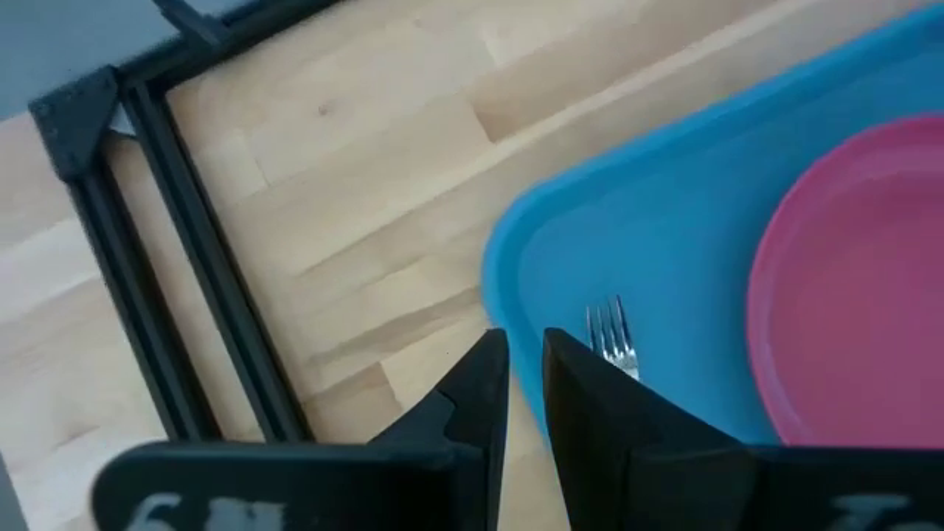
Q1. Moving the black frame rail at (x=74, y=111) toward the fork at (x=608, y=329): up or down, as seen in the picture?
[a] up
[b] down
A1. b

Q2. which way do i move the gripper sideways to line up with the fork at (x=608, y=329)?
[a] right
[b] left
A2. a

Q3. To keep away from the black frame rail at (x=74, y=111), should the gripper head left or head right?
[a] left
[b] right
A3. b

